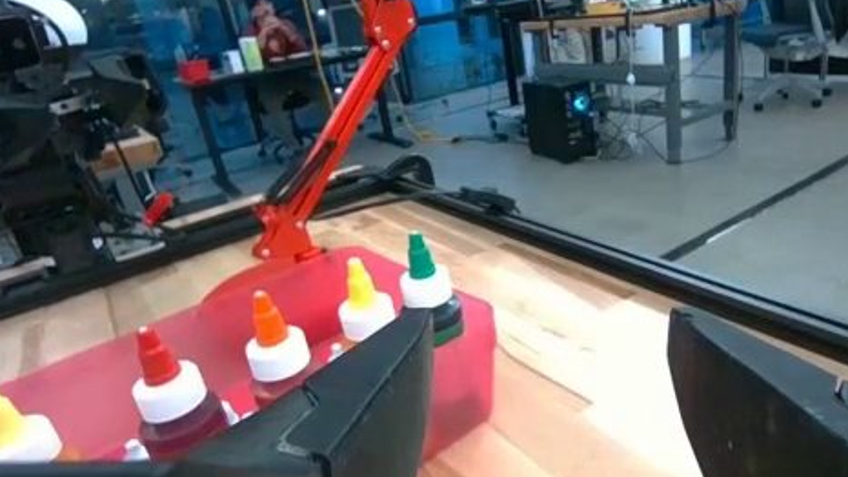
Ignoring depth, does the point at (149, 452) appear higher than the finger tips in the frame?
No.
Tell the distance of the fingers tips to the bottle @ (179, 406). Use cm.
Estimated at 21.7 centimetres.
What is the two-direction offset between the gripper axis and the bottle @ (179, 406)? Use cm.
Move the gripper 15.3 centimetres left and 10.0 centimetres down.
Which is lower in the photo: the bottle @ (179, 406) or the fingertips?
The bottle @ (179, 406) is lower in the photo.
